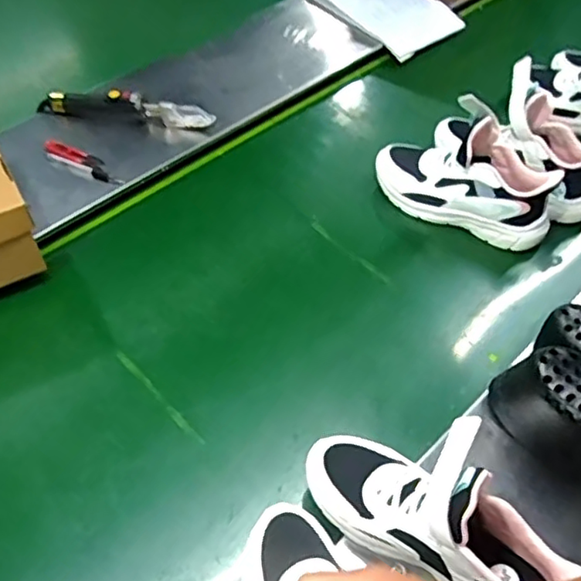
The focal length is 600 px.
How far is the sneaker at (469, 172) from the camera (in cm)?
83.6
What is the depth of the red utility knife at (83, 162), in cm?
90.2
